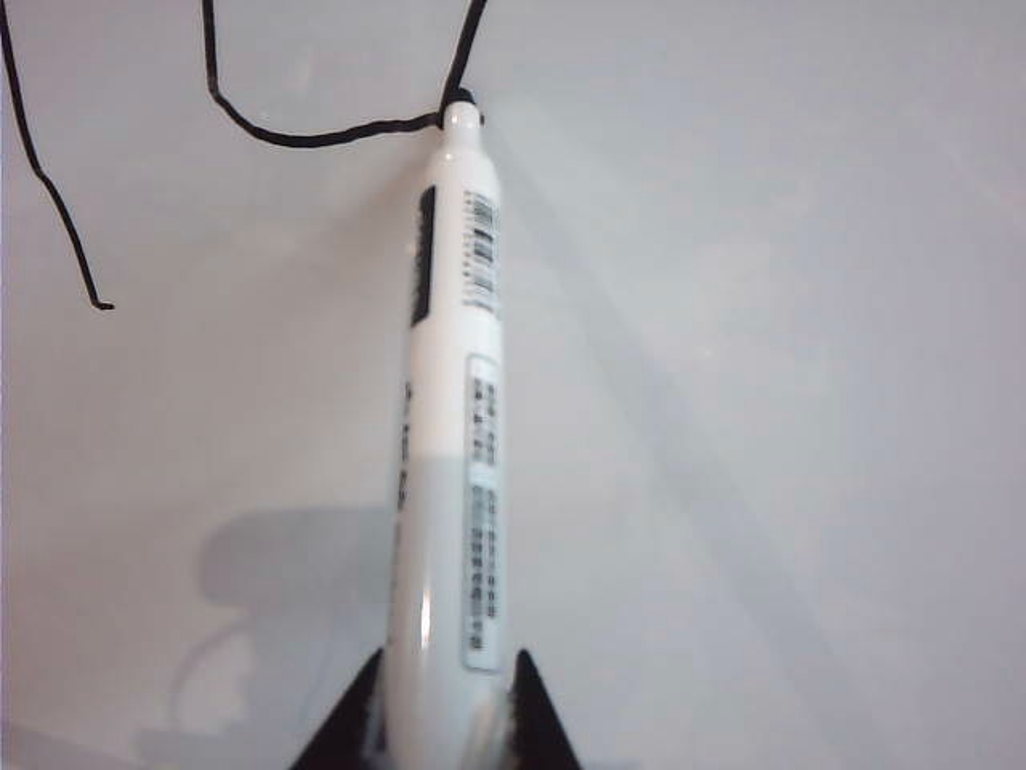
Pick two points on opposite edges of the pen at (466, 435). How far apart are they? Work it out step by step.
True span ≈ 1.5 cm
Endpoints: (403, 435), (504, 435)
Span in the image = 504 - 403 = 101 px
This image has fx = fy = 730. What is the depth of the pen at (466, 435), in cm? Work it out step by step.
Distance from the camera = focal length · true span / span in the image = 730 · 1.5 / 101 = 10.8 cm
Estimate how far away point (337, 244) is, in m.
0.170
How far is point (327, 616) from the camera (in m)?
0.246
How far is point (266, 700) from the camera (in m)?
0.283
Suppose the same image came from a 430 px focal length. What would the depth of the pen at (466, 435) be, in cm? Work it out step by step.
Distance from the camera = focal length · true span / span in the image = 430 · 1.5 / 101 = 6.4 cm
